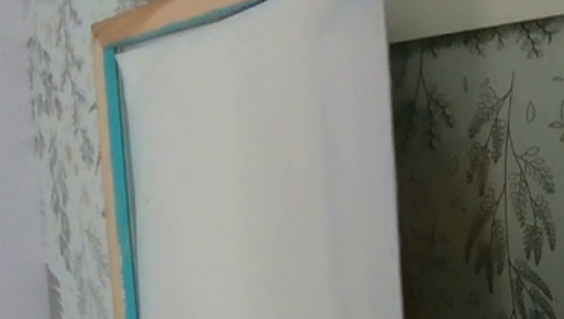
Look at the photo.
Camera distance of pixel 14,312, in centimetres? 56.4cm
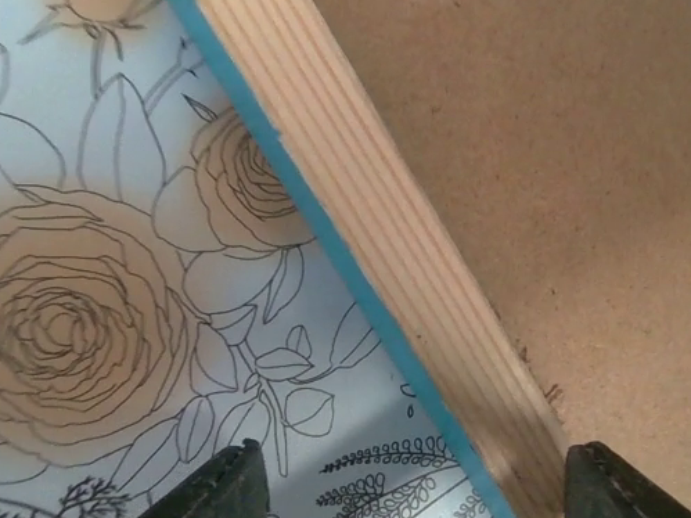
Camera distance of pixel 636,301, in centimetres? 10.8cm
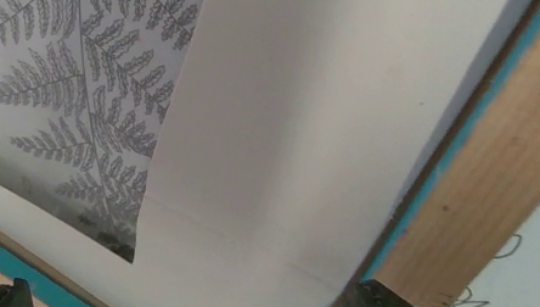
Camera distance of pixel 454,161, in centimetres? 9.2cm
